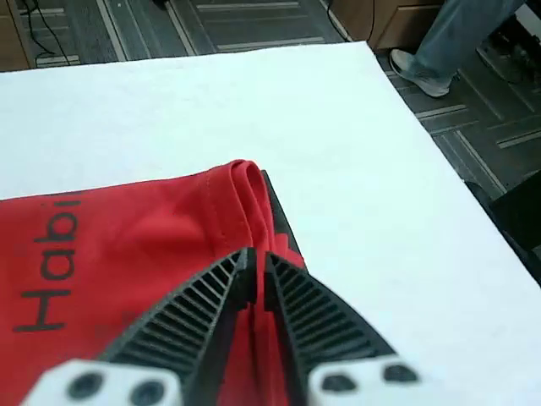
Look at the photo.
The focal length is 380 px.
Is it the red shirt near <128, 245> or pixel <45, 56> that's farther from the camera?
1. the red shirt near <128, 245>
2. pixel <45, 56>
2

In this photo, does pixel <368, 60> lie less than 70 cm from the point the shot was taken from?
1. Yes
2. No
1

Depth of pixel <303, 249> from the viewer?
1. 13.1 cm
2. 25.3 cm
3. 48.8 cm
2

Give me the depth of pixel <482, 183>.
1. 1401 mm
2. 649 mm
1

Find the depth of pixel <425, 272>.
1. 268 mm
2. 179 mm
1

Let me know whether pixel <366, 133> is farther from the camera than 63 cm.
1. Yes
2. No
2

